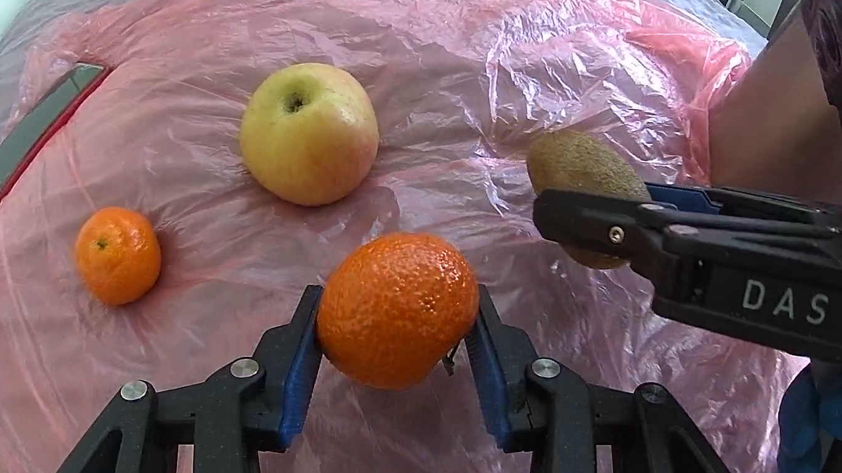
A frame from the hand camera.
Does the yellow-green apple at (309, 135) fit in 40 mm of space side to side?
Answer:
no
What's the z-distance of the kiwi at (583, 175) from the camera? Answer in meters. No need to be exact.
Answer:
That's 0.13 m.
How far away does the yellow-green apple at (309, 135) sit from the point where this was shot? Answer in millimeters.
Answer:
The camera is 156 mm from the yellow-green apple at (309, 135).
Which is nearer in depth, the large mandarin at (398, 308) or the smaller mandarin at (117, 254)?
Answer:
The large mandarin is closest.
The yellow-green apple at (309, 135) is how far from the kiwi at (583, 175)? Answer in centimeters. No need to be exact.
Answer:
Straight line: 11 cm.
